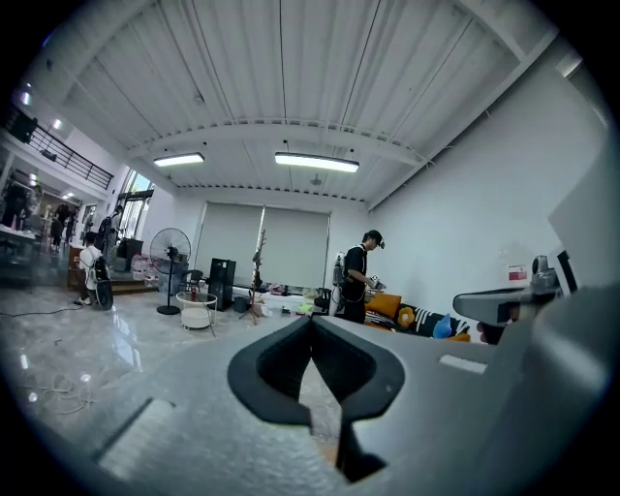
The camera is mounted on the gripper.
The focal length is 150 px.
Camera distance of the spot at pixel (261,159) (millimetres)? 2452 mm
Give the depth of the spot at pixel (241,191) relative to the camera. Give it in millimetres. 3637 mm
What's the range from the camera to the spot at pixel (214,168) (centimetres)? 269.6 cm
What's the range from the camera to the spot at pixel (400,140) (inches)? 63.4 in
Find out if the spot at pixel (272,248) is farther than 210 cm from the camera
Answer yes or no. yes
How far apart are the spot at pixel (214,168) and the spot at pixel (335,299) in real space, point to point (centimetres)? 354.8 cm
